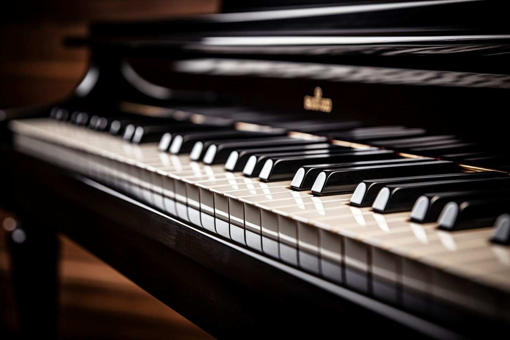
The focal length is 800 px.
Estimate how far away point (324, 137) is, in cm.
58.5
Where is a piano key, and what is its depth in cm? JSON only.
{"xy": [375, 172], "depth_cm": 45.0}
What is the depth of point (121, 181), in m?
0.583
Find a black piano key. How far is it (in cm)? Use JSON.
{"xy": [376, 184], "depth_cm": 41.3}
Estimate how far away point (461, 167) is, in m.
0.469
